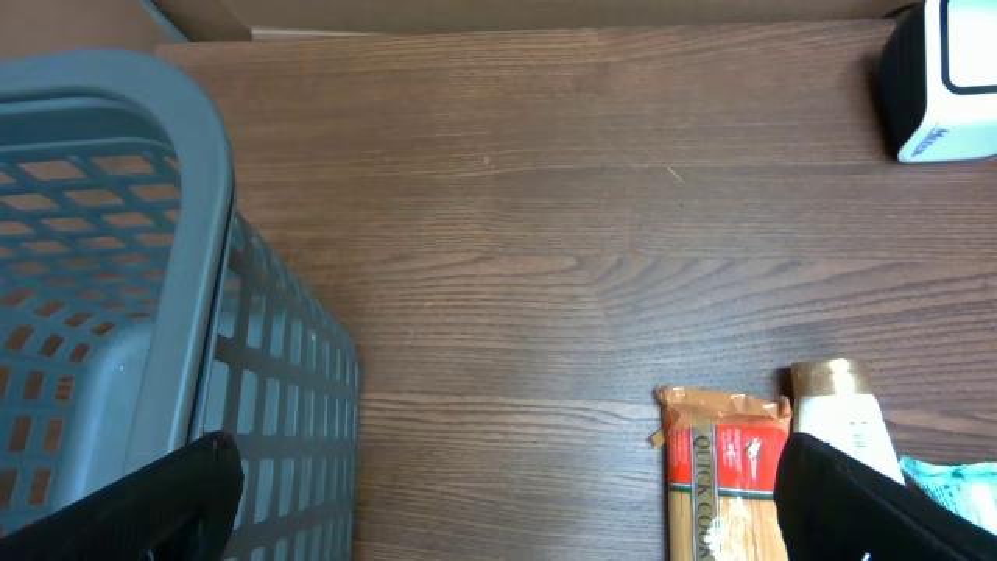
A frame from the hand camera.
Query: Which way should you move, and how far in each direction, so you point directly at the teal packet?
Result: Shift it 305 millimeters right and 195 millimeters down.
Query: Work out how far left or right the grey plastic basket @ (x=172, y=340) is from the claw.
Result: Something like 96 millimeters left.
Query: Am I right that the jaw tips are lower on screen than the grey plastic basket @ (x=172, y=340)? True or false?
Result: True.
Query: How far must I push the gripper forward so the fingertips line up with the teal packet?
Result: 169 millimeters forward.
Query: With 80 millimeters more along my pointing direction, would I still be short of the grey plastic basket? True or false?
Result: False
